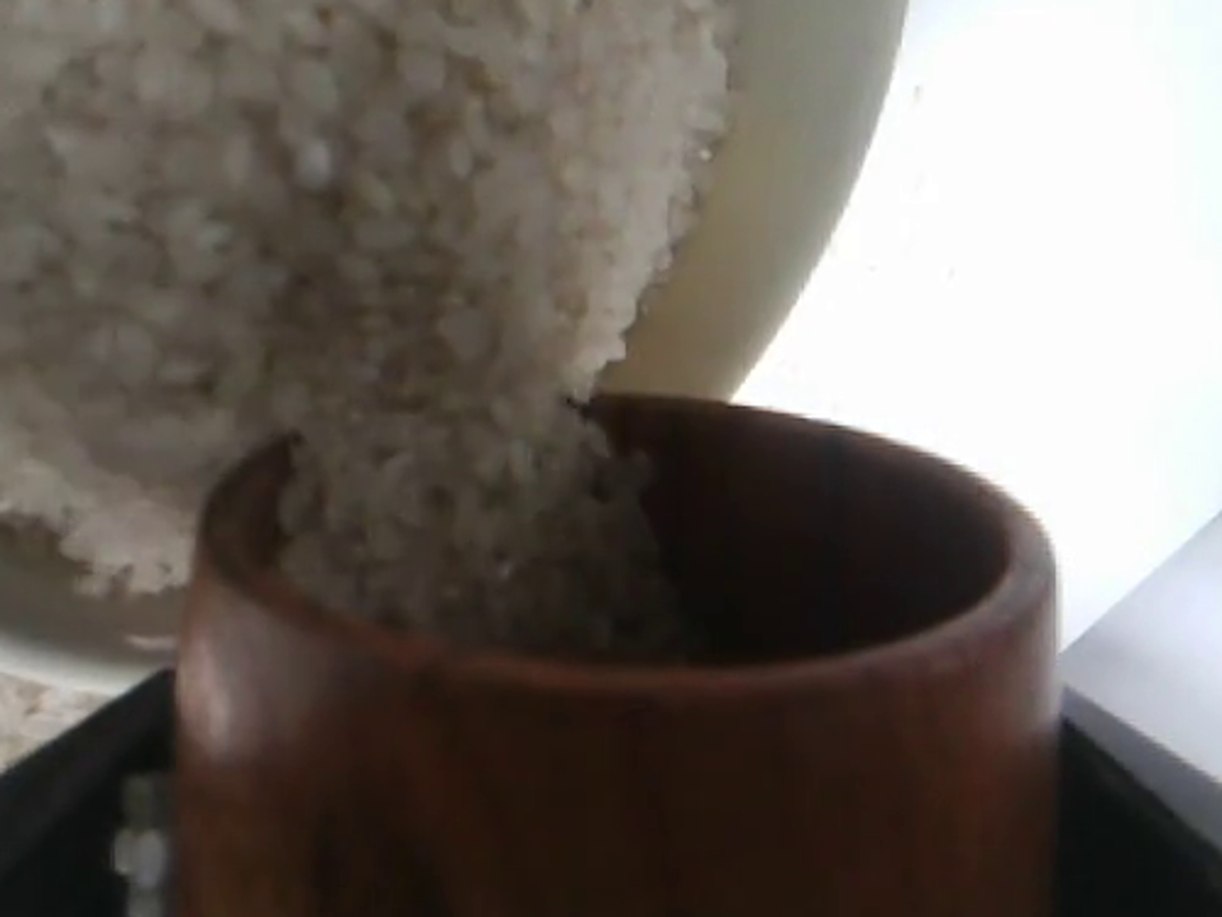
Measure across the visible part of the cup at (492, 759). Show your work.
Actual span ~ 6.4 cm
Opposite edges: (179, 759), (1054, 759)
Apparent span = 1054 - 179 = 875 px
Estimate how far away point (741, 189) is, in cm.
16.7
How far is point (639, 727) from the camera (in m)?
0.068
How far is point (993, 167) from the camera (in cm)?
29.2
